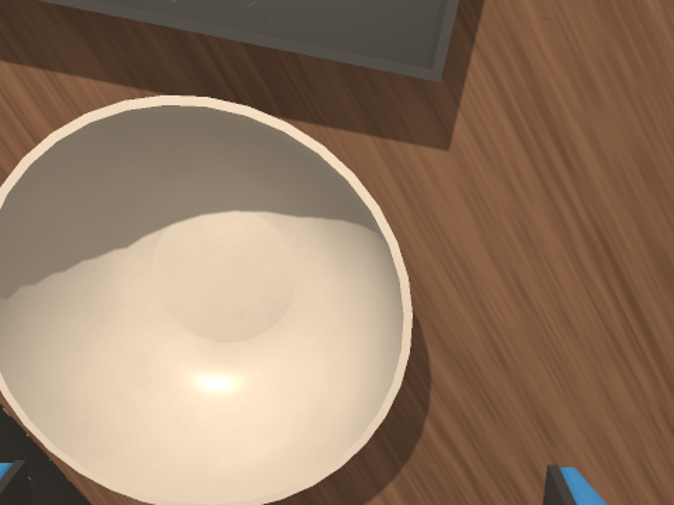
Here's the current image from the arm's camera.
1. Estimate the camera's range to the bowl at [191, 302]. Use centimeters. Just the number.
27.9
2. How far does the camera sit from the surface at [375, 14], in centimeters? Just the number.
24.6
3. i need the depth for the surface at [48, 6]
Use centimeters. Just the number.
25.4
